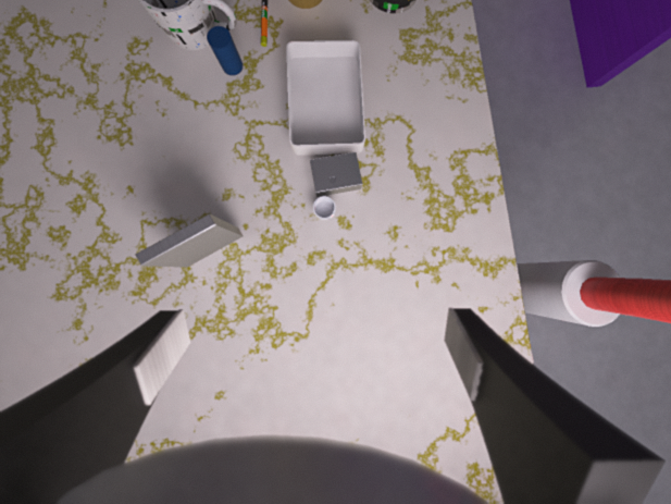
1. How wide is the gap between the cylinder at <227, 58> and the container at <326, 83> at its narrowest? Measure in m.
0.066 m
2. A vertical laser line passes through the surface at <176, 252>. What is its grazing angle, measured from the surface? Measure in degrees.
1 degree
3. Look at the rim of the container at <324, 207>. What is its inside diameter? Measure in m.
0.027 m
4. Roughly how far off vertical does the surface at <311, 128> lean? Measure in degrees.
90 degrees
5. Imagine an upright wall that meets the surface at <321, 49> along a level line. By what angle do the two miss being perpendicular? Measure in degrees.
90 degrees
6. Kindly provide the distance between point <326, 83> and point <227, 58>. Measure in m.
0.135 m
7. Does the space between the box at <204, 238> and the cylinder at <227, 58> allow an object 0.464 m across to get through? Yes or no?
no
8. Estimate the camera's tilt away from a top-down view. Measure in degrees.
4 degrees
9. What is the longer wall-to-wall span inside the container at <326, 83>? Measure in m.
0.143 m
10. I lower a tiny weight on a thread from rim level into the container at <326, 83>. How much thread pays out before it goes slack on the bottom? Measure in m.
0.031 m
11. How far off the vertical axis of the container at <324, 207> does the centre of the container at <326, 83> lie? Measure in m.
0.153 m
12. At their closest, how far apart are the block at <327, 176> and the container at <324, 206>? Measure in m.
0.005 m
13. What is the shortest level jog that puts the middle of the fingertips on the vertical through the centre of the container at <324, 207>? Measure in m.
0.107 m
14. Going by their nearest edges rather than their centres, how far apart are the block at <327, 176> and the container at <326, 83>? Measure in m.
0.008 m
